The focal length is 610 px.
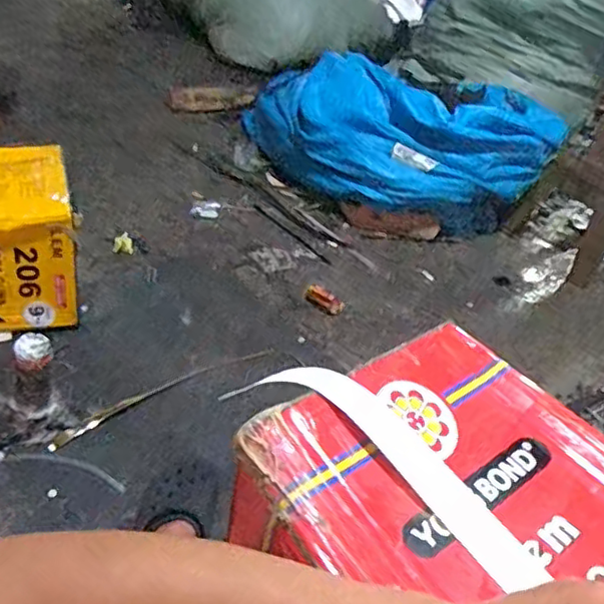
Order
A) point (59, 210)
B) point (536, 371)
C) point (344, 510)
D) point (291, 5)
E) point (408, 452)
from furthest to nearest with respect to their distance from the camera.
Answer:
point (291, 5) > point (536, 371) > point (59, 210) > point (408, 452) > point (344, 510)

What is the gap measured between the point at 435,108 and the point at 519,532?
39.49 inches

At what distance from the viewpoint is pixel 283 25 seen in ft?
6.487

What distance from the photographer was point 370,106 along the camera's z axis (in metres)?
1.309

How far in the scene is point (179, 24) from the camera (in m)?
2.074

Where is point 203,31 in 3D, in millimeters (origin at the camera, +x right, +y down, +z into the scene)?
(-328, -890, 2066)

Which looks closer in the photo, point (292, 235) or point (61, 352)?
point (61, 352)

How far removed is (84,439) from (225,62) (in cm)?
125.2

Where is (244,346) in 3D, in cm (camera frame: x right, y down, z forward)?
(-10.3, 7.9, 108.5)

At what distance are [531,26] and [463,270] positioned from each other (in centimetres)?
66.0

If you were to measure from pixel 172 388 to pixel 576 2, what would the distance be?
4.205 ft

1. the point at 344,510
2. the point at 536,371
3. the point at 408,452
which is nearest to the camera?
the point at 344,510

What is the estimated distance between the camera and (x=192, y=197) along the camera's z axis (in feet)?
4.472

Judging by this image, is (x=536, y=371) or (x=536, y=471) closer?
(x=536, y=471)

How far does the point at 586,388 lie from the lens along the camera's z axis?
1.204 meters

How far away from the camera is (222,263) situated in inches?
49.00

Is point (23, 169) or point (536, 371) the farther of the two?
point (536, 371)

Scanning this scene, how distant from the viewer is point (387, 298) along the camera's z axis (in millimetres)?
1264

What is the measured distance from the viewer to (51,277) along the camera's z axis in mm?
924

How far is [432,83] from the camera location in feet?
5.324

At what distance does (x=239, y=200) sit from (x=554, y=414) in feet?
3.396

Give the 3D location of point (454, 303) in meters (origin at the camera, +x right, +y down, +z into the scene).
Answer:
(0.303, 0.004, 1.266)

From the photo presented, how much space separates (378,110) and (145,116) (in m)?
0.664
